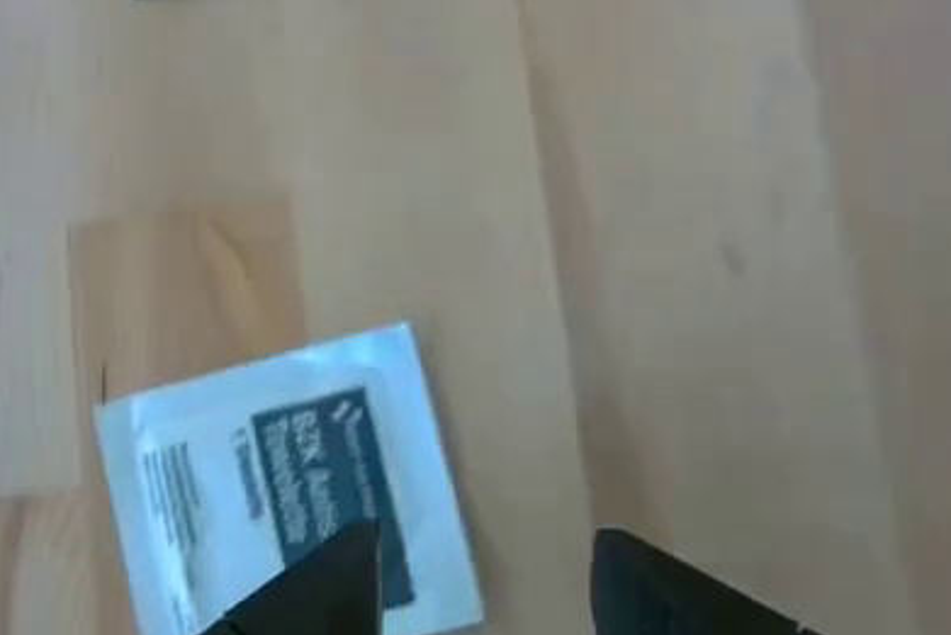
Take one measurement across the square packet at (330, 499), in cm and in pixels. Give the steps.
Real size ≈ 5.8 cm
Endpoints: (126, 549), (449, 471)
Size in the image = √((449 - 126)² + (549 - 471)²) = 332 px
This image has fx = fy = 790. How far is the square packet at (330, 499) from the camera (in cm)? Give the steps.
Depth = focal length × real size / size in the image = 790 × 5.8 / 332 = 13.8 cm
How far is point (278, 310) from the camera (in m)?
0.138
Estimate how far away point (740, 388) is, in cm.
12.7
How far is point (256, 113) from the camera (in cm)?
14.2
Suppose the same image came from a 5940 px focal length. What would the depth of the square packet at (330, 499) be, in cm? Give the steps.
Depth = focal length × real size / size in the image = 5940 × 5.8 / 332 = 103.8 cm
